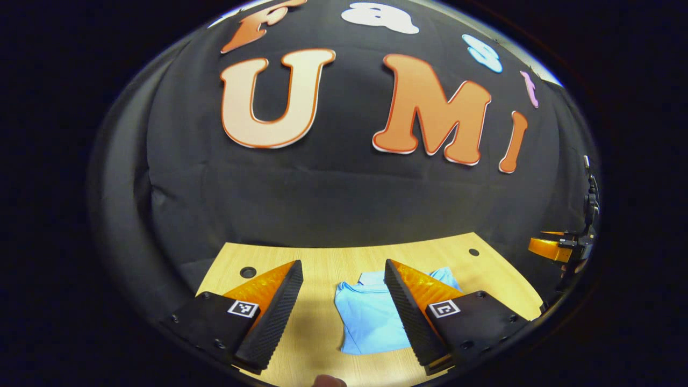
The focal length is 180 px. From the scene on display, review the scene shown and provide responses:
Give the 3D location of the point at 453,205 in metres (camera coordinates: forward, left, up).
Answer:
(0.541, -0.405, -0.035)

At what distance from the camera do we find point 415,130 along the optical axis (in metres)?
0.39

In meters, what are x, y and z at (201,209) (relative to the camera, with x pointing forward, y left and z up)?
(0.414, 0.459, -0.046)

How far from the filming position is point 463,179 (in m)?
0.48

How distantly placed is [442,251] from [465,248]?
0.14 metres

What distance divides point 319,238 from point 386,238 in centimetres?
23.8

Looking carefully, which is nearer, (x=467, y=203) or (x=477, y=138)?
(x=477, y=138)

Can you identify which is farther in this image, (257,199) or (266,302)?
(257,199)

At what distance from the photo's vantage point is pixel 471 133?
388mm

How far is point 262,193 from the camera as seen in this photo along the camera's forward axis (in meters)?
0.43

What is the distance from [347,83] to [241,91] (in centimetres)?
25.6

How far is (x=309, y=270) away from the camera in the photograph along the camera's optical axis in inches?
19.46

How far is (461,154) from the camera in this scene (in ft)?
1.41

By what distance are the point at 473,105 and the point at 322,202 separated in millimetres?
581

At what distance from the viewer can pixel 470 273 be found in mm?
439

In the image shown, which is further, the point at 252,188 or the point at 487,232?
the point at 487,232

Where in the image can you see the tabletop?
(317, 333)

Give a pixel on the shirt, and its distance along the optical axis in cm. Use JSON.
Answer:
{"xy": [371, 317], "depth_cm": 32.7}

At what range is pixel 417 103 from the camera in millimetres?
341
